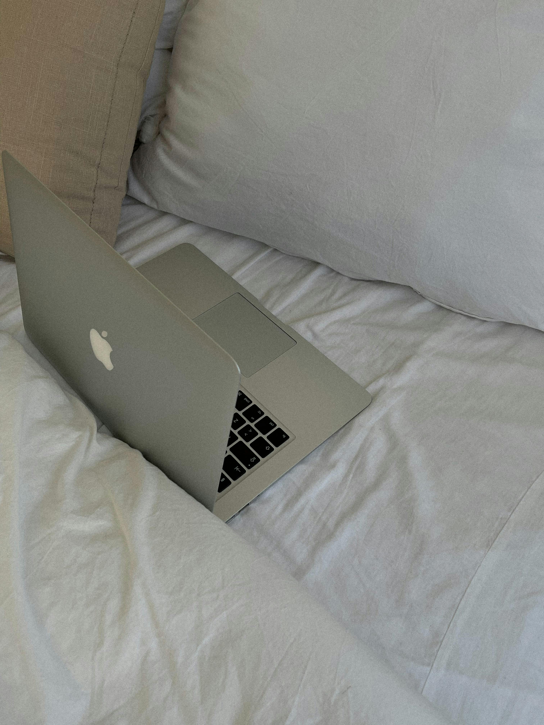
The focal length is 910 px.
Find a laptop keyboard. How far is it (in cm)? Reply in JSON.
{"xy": [250, 440], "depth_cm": 92.0}
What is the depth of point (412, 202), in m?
0.938
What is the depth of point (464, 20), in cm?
89.5
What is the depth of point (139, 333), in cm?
77.6
